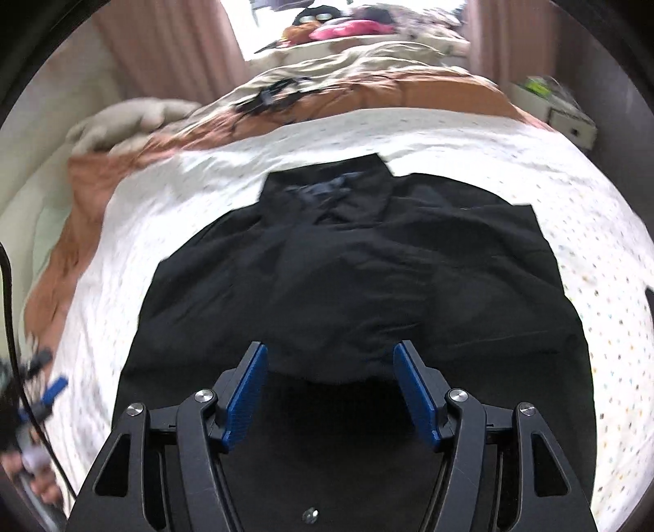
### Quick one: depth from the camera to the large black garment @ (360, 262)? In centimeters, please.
23.8 cm

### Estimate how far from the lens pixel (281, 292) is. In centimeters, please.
23.9 cm

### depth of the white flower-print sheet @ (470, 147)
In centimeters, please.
35.3 cm

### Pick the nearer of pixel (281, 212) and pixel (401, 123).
Pixel (281, 212)

